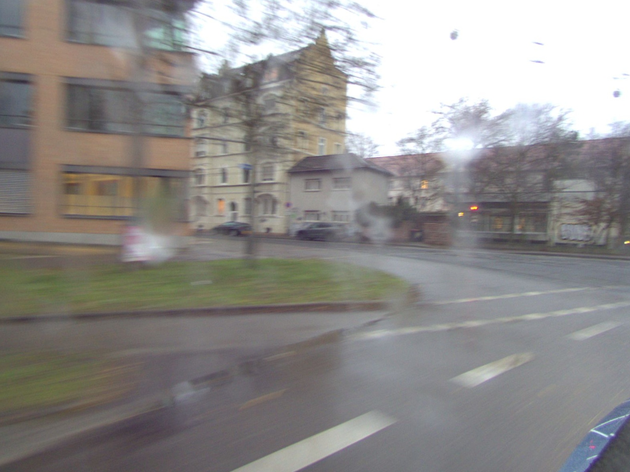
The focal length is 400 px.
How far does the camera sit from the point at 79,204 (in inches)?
635

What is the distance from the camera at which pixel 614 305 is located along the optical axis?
26.9 ft

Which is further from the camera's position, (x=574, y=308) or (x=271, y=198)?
(x=271, y=198)

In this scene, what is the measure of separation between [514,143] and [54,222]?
112 ft

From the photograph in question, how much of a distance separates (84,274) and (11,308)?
3.46 meters

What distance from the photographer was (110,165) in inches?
636

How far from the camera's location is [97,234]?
16.1 metres

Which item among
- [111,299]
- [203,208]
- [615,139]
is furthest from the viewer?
[203,208]

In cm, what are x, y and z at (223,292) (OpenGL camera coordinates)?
(-171, -102, -740)

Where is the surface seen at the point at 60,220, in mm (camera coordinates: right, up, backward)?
(-10606, 643, -15837)

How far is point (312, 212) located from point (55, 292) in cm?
3432

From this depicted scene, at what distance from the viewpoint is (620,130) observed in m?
30.5

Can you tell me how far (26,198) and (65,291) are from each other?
467 inches

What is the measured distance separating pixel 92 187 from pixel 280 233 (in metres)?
23.0

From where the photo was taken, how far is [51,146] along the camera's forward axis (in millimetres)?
15669

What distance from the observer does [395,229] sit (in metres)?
35.1

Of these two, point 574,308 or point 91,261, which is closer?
point 574,308

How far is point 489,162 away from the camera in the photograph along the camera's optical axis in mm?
36975

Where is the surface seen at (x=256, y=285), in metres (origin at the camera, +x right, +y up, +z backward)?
(-1.21, -0.98, -8.23)

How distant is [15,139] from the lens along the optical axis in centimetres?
1552

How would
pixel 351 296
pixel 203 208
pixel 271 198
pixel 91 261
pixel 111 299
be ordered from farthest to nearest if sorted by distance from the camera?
pixel 203 208 > pixel 271 198 > pixel 91 261 > pixel 351 296 > pixel 111 299

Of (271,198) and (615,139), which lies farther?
(271,198)

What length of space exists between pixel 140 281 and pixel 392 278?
6.10m
